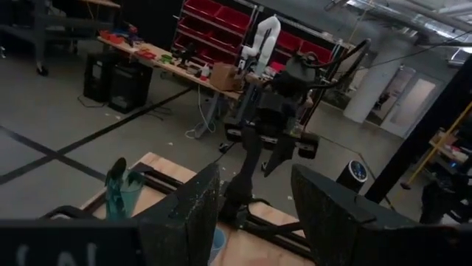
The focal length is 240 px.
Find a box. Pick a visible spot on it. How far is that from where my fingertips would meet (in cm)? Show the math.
Where the fingertips would meet: pixel (259, 177), depth ≈ 11.0 cm
Box: pixel (223, 80), depth ≈ 261.5 cm
Forward = object depth - fingertip depth = 261.5 - 11.0 = 250.5 cm
Right of the fingertips ≈ -16.0 cm
Down from the fingertips ≈ -61.3 cm
Total distance = √(forward² + right² + down²) = √(250.5² + (-16.0)² + (-61.3)²) = 258.4 cm
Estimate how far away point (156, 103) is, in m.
3.387
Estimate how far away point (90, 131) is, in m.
2.321
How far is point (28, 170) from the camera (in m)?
1.690
